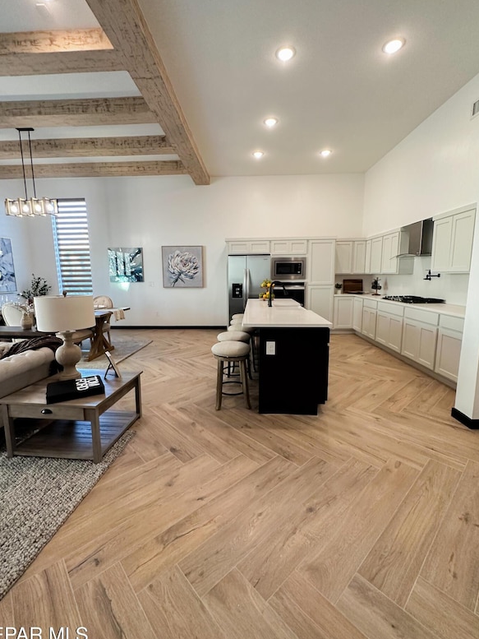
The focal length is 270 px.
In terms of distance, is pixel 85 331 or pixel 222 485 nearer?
pixel 222 485

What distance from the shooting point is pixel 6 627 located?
3.33 feet

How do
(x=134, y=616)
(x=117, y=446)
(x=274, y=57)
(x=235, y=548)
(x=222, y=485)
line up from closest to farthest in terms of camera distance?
(x=134, y=616) < (x=235, y=548) < (x=222, y=485) < (x=117, y=446) < (x=274, y=57)

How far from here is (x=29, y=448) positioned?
2.00 m

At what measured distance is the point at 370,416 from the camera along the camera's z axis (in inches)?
99.5

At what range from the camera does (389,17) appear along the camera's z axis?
7.48ft

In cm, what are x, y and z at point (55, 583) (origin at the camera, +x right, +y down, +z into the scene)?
(-78, 111, 115)

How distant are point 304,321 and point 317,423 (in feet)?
2.93

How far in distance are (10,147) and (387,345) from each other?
7.09 meters

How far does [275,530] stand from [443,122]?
498cm

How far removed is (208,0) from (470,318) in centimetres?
333

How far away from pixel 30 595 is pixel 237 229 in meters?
5.98

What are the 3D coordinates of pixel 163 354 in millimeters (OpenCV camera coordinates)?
(-1257, 576, 4467)

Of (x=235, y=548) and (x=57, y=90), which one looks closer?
(x=235, y=548)

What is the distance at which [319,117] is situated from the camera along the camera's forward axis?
12.2 feet

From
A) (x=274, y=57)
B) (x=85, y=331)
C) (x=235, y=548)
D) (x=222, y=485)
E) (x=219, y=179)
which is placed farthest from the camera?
(x=219, y=179)

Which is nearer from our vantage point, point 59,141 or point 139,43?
point 139,43

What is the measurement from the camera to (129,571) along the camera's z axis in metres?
1.21

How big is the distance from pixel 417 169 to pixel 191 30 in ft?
12.0

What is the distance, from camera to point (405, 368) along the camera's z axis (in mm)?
3785

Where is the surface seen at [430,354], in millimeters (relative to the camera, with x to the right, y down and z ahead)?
(2292, 412, 3313)

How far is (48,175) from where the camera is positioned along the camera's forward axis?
5709 mm

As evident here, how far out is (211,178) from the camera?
238 inches
